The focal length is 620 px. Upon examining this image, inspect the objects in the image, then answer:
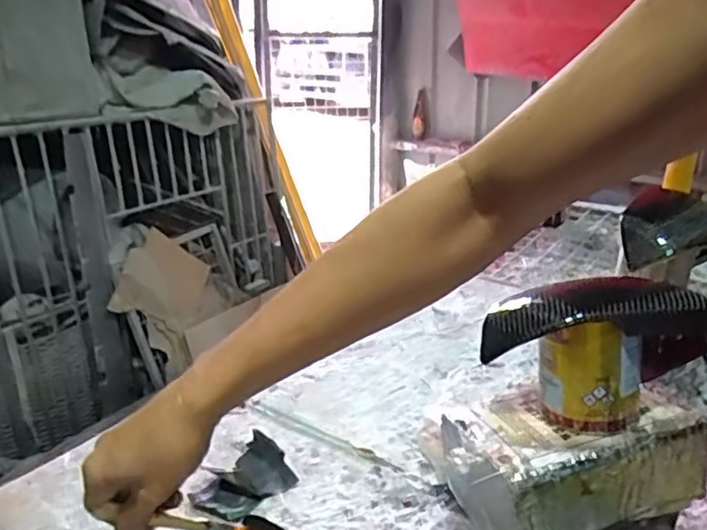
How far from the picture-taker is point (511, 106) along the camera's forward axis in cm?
255.8

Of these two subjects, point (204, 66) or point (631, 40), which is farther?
point (204, 66)

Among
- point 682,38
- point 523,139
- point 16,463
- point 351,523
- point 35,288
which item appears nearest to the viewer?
point 682,38

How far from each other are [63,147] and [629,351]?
143.0 centimetres

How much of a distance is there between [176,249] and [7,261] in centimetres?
44.1

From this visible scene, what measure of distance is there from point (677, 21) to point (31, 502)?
784 mm

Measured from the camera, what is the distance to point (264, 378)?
0.409 metres

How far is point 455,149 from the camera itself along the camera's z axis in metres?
2.883

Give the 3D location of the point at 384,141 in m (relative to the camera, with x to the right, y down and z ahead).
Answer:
(0.146, -0.587, 2.927)

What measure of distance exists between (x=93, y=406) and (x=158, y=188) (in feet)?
2.183

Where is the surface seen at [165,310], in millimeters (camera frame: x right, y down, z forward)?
(-527, 129, 1742)

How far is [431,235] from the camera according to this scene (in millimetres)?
393

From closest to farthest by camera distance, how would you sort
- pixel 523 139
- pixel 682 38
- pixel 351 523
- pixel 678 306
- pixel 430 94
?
1. pixel 682 38
2. pixel 523 139
3. pixel 678 306
4. pixel 351 523
5. pixel 430 94

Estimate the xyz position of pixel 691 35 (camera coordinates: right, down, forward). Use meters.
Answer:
(0.150, -0.102, 0.270)

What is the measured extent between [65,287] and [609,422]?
1.535 meters

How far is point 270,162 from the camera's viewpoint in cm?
213.2

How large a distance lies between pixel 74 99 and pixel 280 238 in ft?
2.857

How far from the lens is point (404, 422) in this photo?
0.852 m

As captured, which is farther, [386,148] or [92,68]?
[386,148]

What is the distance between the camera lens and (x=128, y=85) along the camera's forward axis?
1.691 meters

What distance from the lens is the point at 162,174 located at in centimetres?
190.0

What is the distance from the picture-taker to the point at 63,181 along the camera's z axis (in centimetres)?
163.3

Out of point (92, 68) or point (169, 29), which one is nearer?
point (92, 68)
